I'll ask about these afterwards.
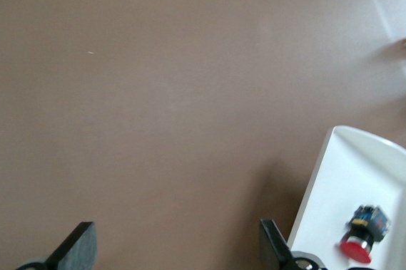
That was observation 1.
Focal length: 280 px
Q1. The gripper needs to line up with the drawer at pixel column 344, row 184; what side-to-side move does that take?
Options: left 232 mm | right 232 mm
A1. right 232 mm

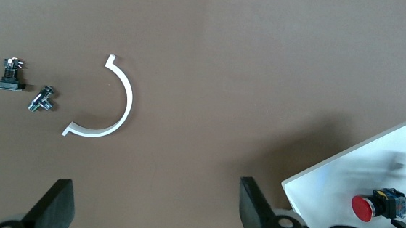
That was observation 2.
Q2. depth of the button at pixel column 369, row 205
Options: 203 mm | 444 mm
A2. 444 mm

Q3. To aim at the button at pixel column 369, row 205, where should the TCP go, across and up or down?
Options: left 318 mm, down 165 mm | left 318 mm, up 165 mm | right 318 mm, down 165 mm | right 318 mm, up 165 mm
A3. right 318 mm, down 165 mm

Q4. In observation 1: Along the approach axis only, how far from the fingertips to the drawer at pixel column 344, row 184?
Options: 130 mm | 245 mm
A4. 245 mm

